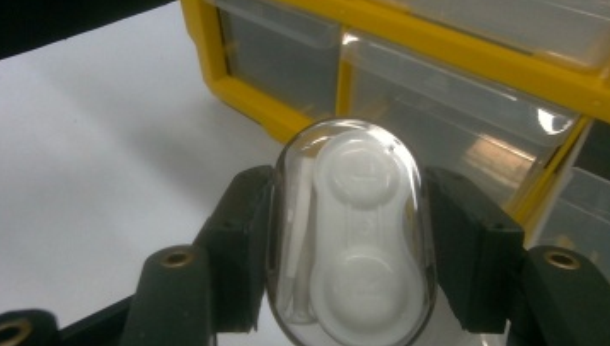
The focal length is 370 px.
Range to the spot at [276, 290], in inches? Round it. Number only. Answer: 3
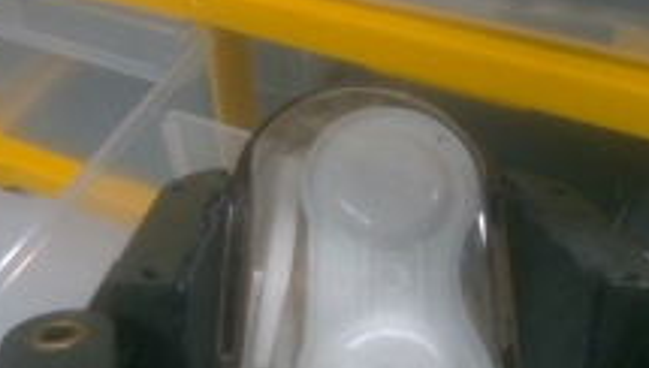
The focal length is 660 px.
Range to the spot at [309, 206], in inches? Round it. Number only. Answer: 3
